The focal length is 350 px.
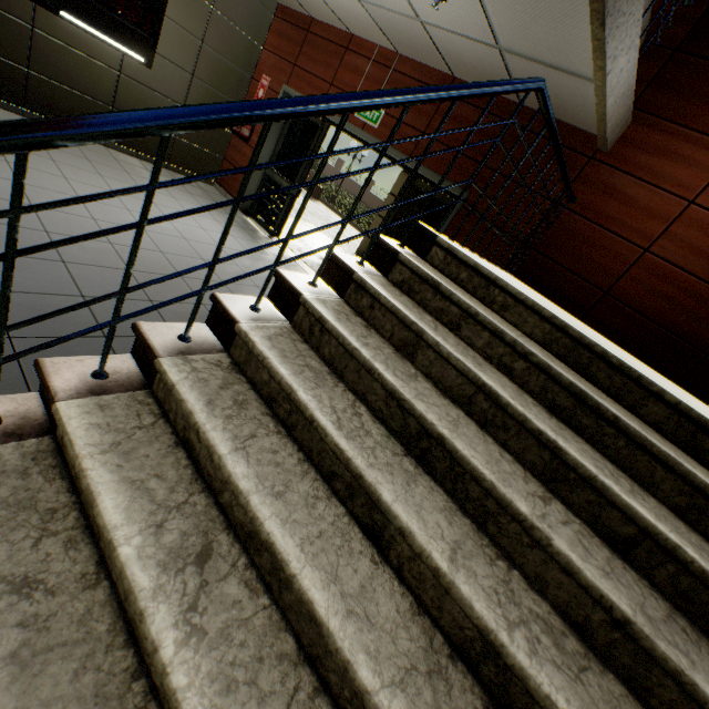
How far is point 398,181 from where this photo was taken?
11.4 m

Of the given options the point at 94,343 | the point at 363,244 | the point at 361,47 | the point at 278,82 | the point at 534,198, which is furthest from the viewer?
the point at 363,244

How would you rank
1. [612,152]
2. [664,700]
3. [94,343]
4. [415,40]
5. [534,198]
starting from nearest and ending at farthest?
[664,700] → [94,343] → [534,198] → [612,152] → [415,40]

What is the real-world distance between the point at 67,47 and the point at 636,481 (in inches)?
306

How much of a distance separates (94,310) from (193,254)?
189cm

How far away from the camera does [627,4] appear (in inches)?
83.5

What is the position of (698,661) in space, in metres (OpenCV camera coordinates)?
(0.99, 0.89, 1.02)

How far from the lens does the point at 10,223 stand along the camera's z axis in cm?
91

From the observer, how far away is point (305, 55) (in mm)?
5840

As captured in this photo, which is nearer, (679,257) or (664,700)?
(664,700)

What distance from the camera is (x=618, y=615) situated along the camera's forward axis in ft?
3.38

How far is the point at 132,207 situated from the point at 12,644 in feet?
16.0

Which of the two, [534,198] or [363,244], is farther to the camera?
[363,244]

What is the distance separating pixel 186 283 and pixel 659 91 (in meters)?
4.98

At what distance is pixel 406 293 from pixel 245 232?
4.94 m

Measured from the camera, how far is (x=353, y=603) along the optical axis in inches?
39.5

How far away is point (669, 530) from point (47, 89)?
26.0 ft

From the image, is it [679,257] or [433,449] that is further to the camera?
[679,257]

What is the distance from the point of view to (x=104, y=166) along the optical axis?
202 inches

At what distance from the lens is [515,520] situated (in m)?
1.21

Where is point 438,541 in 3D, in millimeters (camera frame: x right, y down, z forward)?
(264, 588, 1117)

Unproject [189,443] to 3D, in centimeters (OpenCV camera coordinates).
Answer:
(-61, 33, 131)

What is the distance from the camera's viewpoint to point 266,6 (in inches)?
237
